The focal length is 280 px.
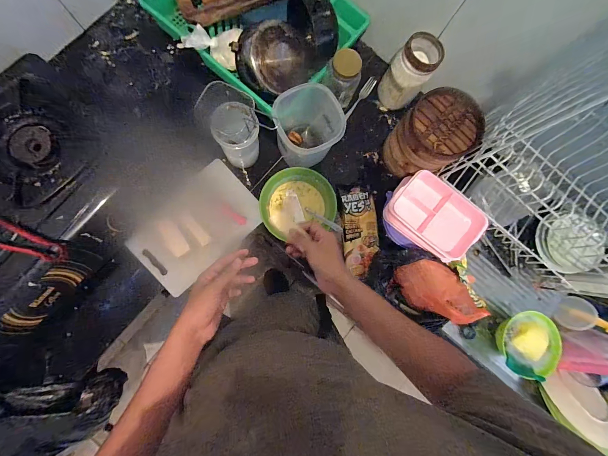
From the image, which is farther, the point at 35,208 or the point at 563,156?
the point at 563,156

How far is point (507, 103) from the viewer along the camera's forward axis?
0.617 meters

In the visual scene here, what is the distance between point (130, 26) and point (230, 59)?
11.85 inches

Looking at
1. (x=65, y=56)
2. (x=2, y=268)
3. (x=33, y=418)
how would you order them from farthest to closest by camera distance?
(x=65, y=56) → (x=33, y=418) → (x=2, y=268)

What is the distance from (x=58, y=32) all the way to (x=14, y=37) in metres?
0.099

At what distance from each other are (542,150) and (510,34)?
25.8 cm

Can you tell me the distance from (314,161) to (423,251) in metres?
0.339

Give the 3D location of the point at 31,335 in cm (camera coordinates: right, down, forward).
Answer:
(-54.3, 21.6, 55.1)

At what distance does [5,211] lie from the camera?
1.669 feet

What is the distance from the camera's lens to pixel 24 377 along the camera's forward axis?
1.844 feet

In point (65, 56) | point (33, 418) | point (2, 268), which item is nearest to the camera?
point (2, 268)

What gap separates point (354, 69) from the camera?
615mm

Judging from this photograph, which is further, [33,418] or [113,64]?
[113,64]

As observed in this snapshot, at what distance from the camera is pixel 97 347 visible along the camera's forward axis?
0.640m

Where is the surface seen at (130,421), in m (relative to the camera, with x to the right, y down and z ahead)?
(-0.223, 0.250, 0.354)

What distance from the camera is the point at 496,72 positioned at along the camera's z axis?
0.625 meters

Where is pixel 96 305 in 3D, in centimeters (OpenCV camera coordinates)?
(-46.8, 17.6, 62.4)

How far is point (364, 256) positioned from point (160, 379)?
46.5cm

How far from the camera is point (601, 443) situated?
0.620 meters

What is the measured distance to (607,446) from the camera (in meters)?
0.625

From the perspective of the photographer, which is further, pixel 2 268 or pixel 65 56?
pixel 65 56

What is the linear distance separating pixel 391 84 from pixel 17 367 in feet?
3.348

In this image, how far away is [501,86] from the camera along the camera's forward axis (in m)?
0.620
